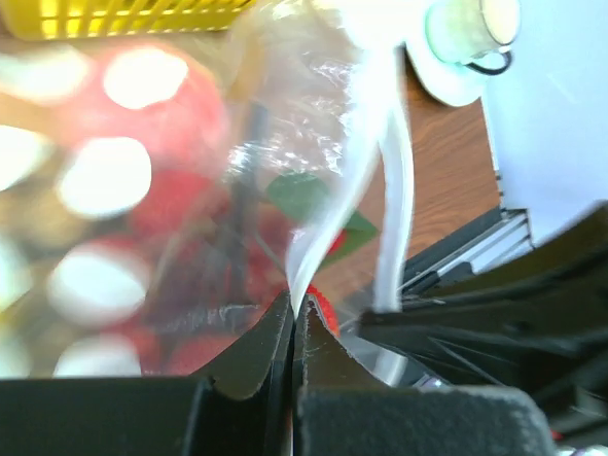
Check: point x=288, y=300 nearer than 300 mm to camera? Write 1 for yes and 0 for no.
1
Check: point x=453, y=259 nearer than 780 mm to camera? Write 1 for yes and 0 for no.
1
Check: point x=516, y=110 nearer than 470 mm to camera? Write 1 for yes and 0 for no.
0
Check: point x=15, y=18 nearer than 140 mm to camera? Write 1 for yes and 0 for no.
0
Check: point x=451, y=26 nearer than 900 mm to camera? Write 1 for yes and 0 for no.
1
